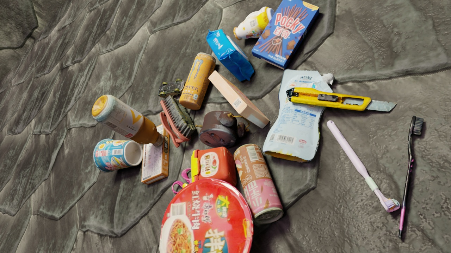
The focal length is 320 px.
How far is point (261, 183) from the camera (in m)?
0.58
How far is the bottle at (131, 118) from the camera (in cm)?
78.0
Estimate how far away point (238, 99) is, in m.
0.70
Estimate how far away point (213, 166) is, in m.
0.63
